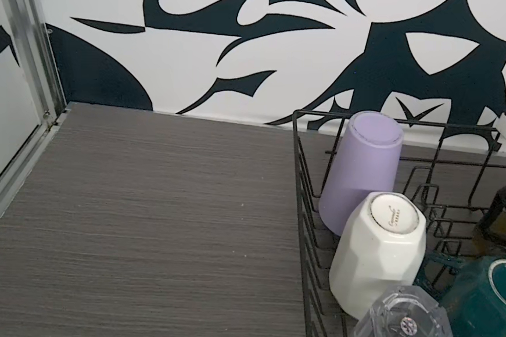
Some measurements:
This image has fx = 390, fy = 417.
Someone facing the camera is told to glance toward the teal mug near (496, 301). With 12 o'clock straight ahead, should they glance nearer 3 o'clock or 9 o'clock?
9 o'clock
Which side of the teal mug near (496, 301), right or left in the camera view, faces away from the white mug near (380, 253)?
right
